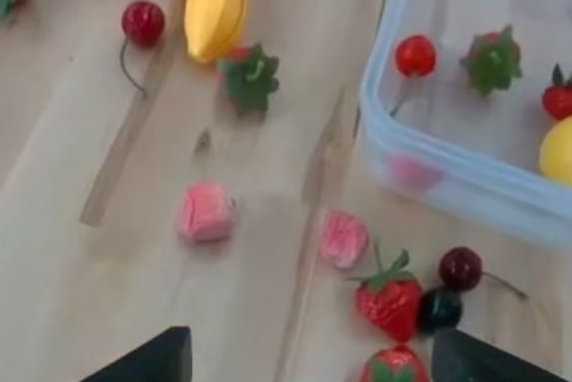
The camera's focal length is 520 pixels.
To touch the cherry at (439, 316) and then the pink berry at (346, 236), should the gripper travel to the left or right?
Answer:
left
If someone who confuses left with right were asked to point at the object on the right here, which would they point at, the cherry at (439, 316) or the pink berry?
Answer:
the pink berry
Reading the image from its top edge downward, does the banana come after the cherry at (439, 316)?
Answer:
no
